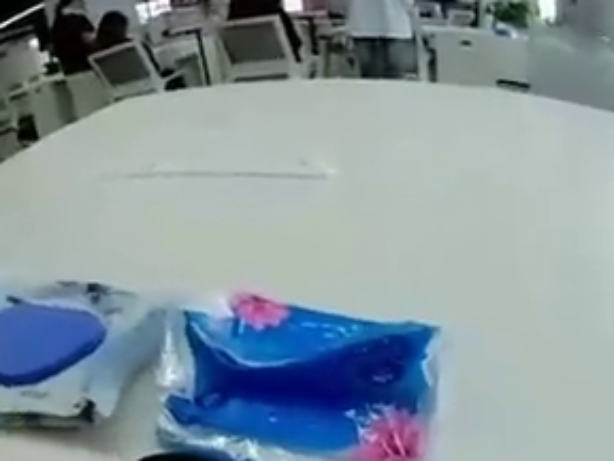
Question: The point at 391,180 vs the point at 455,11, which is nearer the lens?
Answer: The point at 391,180.

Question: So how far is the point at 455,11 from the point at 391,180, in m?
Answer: About 4.78 m.

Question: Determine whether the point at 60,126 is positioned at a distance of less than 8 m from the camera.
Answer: Yes.

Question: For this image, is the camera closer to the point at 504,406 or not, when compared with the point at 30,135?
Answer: Yes.

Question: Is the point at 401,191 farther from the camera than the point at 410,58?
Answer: No.

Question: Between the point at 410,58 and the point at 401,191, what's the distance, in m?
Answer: About 2.51 m.

